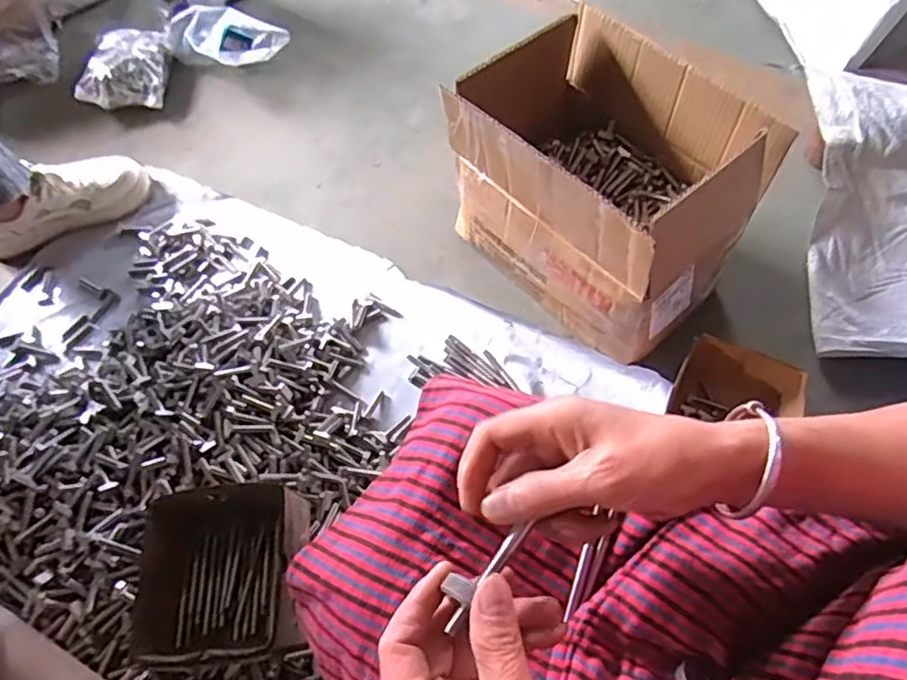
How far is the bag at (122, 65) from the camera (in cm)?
109.5
